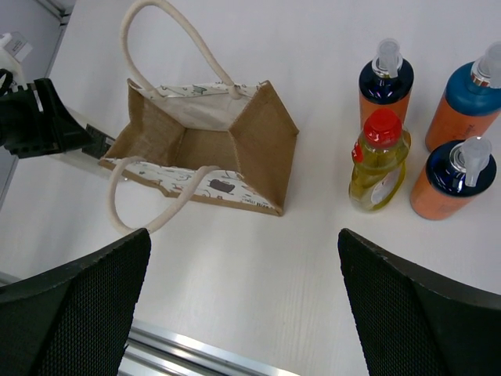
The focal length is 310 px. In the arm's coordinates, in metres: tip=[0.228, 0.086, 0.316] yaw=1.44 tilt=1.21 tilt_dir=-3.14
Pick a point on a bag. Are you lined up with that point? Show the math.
Bag: pixel (237, 129)
Spot straight below the gripper: (321, 269)
Gap right in the picture ≈ -0.067 m
Gap up in the picture ≈ 0.150 m
Picture right, in the arm's axes = (cos(yaw), sin(yaw)) = (cos(1.44), sin(1.44)) = (0.130, 0.991)
Picture up, in the arm's axes = (-sin(yaw), cos(yaw)) = (-0.991, 0.130)
Move = gap right × picture right + gap up × picture up = -0.067 × (0.130, 0.991) + 0.150 × (-0.991, 0.130) = (-0.157, -0.047) m
New position = tip + move = (0.228, 0.086) + (-0.157, -0.047) = (0.071, 0.039) m
Distance to move = √((-0.157)² + (-0.047)²) = 0.164 m
Lined up (within 0.02 m)? 0.164 ≥ 0.02, so no
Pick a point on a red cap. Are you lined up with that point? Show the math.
Red cap: pixel (383, 124)
Spot straight below the gripper: (321, 269)
Gap right in the picture ≈ 0.081 m
Gap up in the picture ≈ 0.096 m
Picture right, in the arm's axes = (cos(yaw), sin(yaw)) = (cos(1.44), sin(1.44)) = (0.130, 0.991)
Picture up, in the arm's axes = (-sin(yaw), cos(yaw)) = (-0.991, 0.130)
Move = gap right × picture right + gap up × picture up = 0.081 × (0.130, 0.991) + 0.096 × (-0.991, 0.130) = (-0.085, 0.093) m
New position = tip + move = (0.228, 0.086) + (-0.085, 0.093) = (0.143, 0.179) m
Distance to move = √((-0.085)² + 0.093²) = 0.126 m
Lined up (within 0.02 m)? 0.126 ≥ 0.02, so no
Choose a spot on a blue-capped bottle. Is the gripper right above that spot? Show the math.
Blue-capped bottle: pixel (468, 109)
Spot straight below the gripper: (321, 269)
Gap right in the picture ≈ 0.165 m
Gap up in the picture ≈ 0.136 m
Picture right, in the arm's axes = (cos(yaw), sin(yaw)) = (cos(1.44), sin(1.44)) = (0.130, 0.991)
Picture up, in the arm's axes = (-sin(yaw), cos(yaw)) = (-0.991, 0.130)
Move = gap right × picture right + gap up × picture up = 0.165 × (0.130, 0.991) + 0.136 × (-0.991, 0.130) = (-0.113, 0.181) m
New position = tip + move = (0.228, 0.086) + (-0.113, 0.181) = (0.115, 0.267) m
Distance to move = √((-0.113)² + 0.181²) = 0.213 m
Lined up (within 0.02 m)? 0.213 ≥ 0.02, so no
